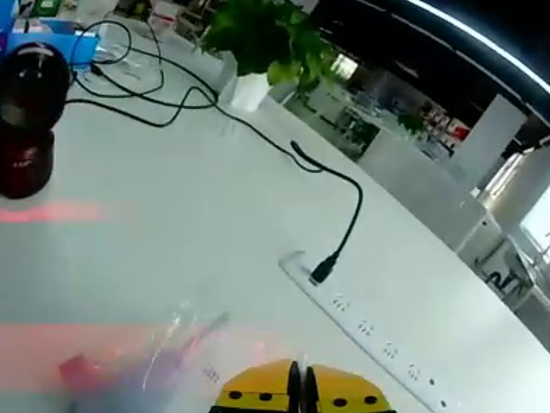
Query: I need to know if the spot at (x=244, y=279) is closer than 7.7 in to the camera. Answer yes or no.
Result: No.
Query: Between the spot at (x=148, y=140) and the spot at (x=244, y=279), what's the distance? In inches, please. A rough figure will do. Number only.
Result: 10
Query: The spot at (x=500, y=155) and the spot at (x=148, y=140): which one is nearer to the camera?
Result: spot at (x=148, y=140)
